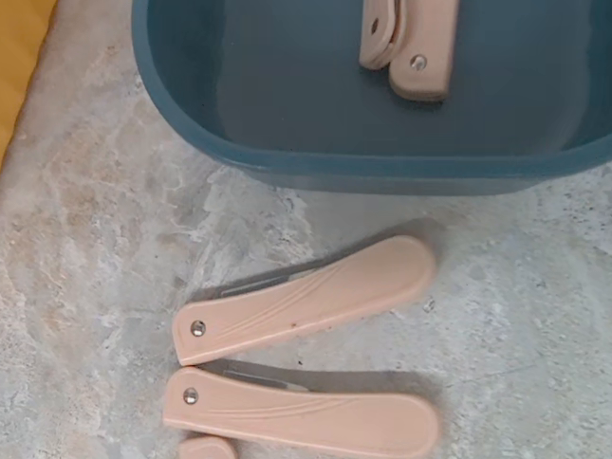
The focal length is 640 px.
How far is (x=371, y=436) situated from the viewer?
0.750ft

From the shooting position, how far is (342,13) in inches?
10.35

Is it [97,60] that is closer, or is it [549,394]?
[549,394]

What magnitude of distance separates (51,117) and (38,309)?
0.080 m

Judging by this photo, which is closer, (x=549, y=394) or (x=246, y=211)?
(x=549, y=394)

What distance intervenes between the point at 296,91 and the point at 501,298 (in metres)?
0.107

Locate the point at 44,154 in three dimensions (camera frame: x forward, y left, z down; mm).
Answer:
(271, 118, -31)

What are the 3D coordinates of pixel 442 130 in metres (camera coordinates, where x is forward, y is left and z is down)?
(0.250, -0.049, -0.034)

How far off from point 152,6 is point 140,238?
9.3 centimetres

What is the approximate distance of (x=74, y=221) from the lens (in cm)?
26.4

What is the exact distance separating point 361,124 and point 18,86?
14.5cm

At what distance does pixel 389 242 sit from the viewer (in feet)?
0.785

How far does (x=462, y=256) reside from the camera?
24.6 cm

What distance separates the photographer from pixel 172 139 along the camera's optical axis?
0.265m

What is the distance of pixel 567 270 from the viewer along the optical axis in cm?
24.2

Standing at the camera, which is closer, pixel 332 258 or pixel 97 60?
pixel 332 258

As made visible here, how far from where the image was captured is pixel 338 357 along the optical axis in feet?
0.802
